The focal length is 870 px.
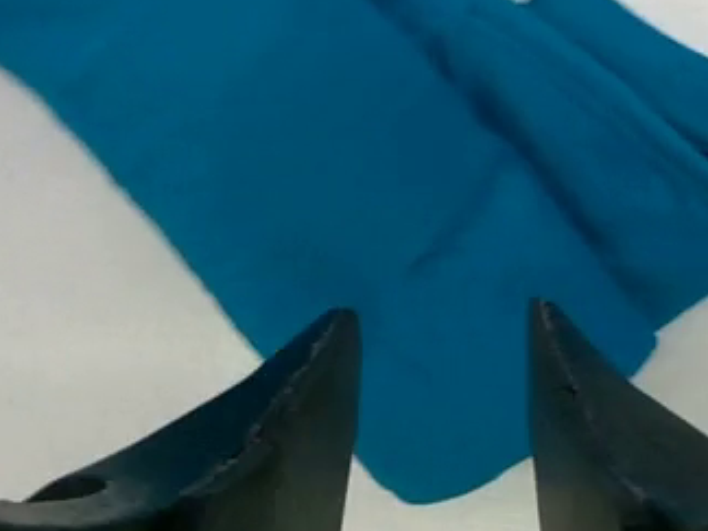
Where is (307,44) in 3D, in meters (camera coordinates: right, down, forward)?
(-0.011, -0.051, 0.199)

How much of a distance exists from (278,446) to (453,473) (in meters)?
0.151

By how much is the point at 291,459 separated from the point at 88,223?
20.6cm

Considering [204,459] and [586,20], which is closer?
[204,459]

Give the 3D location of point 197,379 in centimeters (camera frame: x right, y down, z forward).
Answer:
(-4.8, 3.5, 27.9)

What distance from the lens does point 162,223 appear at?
0.741ft

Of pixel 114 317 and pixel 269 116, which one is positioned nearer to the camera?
pixel 269 116

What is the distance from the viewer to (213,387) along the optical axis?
0.913 ft

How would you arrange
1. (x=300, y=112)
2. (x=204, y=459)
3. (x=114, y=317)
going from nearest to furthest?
1. (x=204, y=459)
2. (x=300, y=112)
3. (x=114, y=317)

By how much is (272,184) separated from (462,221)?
4.6 centimetres

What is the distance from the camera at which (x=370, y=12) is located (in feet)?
0.642

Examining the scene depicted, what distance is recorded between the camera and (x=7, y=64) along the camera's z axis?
0.231 meters

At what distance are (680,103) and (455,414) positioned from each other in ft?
0.320

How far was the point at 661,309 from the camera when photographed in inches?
8.61

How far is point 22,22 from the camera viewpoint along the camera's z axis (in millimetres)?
225

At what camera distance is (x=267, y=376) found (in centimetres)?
11.3

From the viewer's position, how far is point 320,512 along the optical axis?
0.339ft

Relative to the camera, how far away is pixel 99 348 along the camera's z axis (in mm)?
289

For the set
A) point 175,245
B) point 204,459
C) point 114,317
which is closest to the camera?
point 204,459

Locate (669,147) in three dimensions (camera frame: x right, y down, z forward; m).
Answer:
(0.077, -0.029, 0.203)

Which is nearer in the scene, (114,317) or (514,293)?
(514,293)

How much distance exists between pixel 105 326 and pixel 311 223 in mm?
103

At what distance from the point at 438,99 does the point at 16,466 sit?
202 millimetres
